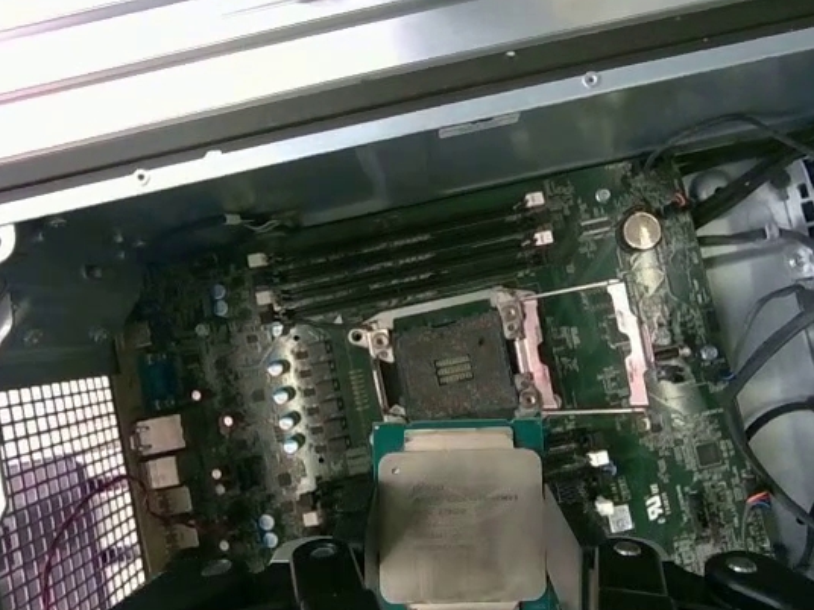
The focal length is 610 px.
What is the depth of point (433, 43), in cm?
35.8
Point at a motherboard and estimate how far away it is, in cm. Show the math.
Pixel: (544, 302)
Edges: (136, 447), (723, 357)
Span in pixels = sqrt((723 - 136)**2 + (447 - 357)**2) = 594 px
Physical span ~ 30.4 cm
Distance from the camera = focal length * physical span / span in pixels = 610 * 30.4 / 594 = 31.2 cm
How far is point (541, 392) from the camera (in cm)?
31.0
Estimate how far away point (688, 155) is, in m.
0.340
